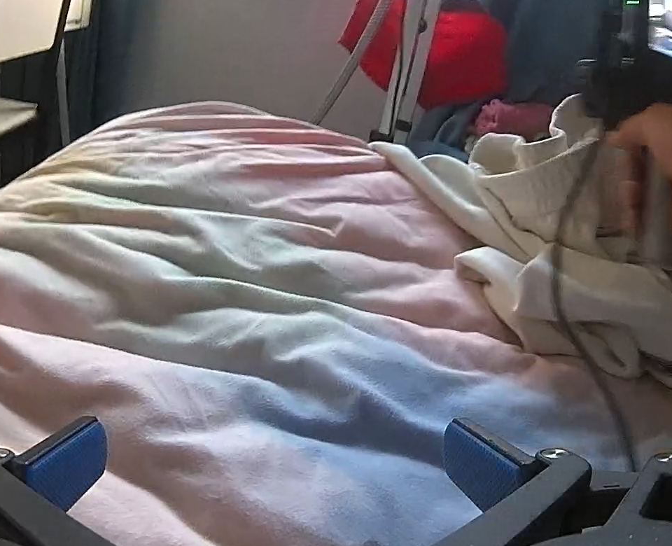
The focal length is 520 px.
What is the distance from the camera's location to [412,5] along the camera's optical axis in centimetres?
94.7

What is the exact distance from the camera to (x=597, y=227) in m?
0.378

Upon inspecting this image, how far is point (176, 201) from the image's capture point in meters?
0.375

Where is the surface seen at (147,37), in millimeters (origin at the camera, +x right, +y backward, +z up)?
(-615, -1557, 806)

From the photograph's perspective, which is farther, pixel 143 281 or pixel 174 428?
pixel 143 281

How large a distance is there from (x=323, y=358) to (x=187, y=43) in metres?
1.583

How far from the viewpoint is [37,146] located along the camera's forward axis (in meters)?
1.332

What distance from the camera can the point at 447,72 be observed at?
1.191 metres

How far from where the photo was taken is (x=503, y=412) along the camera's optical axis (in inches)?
11.14

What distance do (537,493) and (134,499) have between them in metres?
0.154

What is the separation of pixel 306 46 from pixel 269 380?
1.468 meters

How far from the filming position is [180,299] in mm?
287

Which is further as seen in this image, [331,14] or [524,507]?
[331,14]

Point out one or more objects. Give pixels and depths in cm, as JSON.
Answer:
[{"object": "crumpled cream sweatshirt", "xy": [573, 243], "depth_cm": 38.3}, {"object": "chair", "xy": [6, 46], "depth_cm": 93.6}]

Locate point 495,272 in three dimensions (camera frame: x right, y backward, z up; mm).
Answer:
(119, -378, 1)

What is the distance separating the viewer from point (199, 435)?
205 millimetres

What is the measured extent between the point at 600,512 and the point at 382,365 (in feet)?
0.664

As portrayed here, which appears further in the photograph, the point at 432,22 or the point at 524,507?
the point at 432,22
